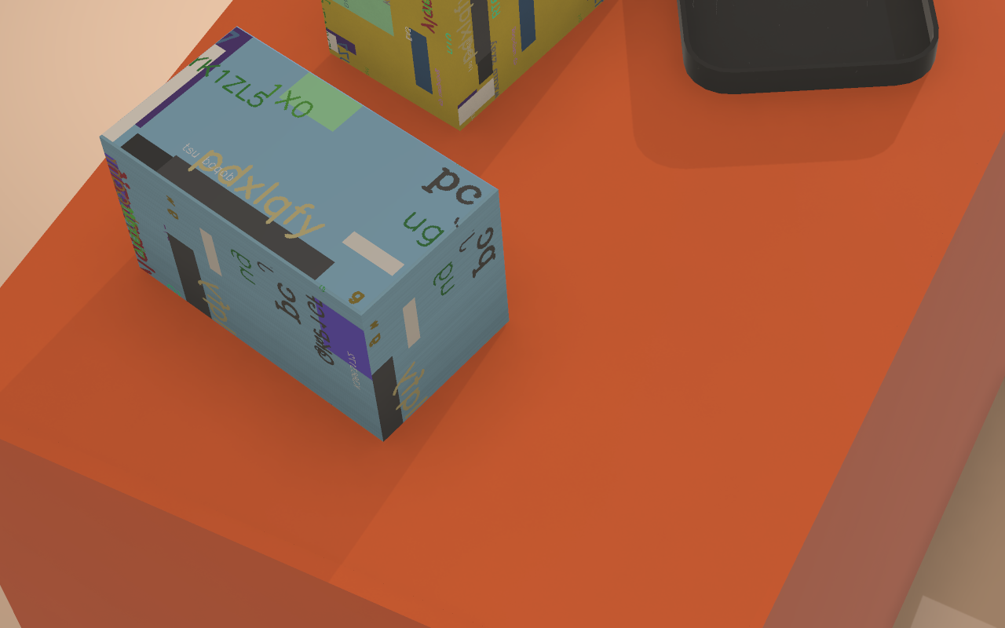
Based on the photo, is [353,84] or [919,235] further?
[353,84]

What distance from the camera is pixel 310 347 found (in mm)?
717

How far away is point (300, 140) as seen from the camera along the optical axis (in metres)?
0.715

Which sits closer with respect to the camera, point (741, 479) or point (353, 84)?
point (741, 479)

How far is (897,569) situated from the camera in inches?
39.51

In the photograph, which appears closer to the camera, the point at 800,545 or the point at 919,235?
the point at 800,545

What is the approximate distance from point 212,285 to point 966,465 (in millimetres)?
546

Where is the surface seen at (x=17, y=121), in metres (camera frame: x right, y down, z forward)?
(-0.313, -0.124, 1.335)

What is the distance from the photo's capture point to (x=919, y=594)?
3.594 feet

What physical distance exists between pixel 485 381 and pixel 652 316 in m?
0.066

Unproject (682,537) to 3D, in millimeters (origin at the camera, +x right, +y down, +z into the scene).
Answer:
(61, 75, 700)

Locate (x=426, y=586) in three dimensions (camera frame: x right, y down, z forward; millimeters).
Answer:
(-25, 91, 693)

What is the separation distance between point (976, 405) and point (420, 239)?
488 millimetres

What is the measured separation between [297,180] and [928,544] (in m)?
0.529

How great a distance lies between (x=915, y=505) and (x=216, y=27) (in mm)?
397

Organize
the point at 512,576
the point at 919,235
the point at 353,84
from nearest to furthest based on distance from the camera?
1. the point at 512,576
2. the point at 919,235
3. the point at 353,84

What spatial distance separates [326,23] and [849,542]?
292 mm

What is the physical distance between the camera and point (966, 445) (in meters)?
1.112

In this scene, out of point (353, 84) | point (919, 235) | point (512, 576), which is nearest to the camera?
point (512, 576)

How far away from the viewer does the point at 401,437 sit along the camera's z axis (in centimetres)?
73.0

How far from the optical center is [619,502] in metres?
0.709

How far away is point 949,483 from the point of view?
1096 mm

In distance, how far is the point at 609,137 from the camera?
809 millimetres
